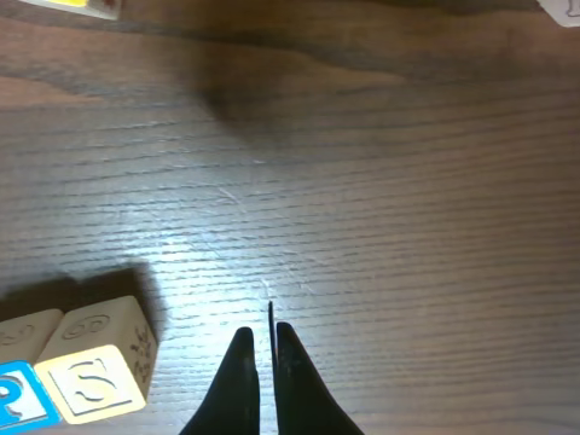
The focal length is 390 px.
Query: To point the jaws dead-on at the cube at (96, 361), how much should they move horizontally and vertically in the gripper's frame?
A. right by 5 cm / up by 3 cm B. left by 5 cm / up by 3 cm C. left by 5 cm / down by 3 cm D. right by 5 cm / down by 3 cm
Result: C.
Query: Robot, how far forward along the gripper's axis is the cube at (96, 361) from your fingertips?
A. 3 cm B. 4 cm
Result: A.
